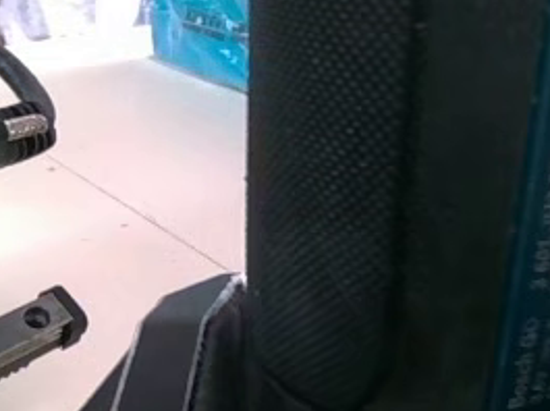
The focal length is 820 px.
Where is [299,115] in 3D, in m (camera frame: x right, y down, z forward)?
(0.002, -0.007, 0.064)

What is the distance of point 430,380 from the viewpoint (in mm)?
64

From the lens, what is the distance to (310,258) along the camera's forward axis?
2.61 inches

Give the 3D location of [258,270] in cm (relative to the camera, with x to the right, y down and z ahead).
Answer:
(-0.1, 0.6, 7.3)

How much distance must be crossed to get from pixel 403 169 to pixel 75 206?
0.401 meters

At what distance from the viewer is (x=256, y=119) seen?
0.228 feet

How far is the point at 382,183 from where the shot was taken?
60mm

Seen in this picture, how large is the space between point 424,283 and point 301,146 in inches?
0.56

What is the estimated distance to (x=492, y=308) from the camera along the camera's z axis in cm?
6.1

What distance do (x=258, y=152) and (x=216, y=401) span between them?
0.076ft

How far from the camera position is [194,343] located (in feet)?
0.245

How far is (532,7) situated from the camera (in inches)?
2.16

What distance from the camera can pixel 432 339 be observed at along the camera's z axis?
6.2 centimetres

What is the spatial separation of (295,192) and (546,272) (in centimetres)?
2.1

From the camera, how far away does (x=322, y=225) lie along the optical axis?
0.064m

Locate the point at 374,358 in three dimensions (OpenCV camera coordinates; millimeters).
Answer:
(8, 12, 65)
